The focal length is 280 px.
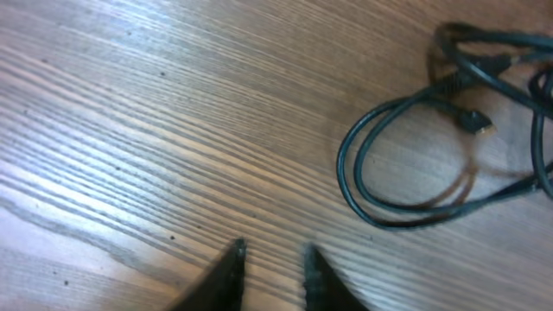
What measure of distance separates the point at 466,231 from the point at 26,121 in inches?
13.69

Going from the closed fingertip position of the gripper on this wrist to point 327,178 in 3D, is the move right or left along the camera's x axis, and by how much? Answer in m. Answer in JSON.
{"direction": "right", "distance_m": 0.039}

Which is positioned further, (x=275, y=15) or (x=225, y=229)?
(x=225, y=229)

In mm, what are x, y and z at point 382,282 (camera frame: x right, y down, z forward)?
(91, 110, 242)

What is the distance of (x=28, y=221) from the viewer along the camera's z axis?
0.213 m

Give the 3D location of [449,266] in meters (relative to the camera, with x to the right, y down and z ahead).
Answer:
(0.150, 0.096, 0.241)

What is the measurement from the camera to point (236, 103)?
19.7 cm

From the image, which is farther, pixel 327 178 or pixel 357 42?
pixel 327 178

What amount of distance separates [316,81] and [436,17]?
0.301 ft

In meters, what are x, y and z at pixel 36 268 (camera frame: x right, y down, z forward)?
(-0.194, 0.090, 0.224)

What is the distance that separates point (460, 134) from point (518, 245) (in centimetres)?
12.1

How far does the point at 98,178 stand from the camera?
0.678 ft

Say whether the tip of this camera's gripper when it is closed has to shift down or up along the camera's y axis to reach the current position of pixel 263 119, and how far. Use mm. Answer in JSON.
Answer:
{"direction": "up", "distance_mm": 60}

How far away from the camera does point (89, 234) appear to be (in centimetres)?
21.8

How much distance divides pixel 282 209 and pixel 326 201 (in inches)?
1.35

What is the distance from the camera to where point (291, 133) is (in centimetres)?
20.5

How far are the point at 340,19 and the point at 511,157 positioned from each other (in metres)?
0.173

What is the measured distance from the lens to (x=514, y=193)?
8.91 inches

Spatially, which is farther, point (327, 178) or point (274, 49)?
point (327, 178)

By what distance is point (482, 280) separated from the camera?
24.7cm

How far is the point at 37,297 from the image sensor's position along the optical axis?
230 mm

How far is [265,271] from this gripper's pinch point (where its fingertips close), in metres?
0.152

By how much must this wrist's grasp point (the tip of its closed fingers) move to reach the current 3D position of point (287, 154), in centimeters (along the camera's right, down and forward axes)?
(0.8, -3.5, 11.3)

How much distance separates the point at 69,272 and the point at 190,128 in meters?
0.159

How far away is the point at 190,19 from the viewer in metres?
0.182
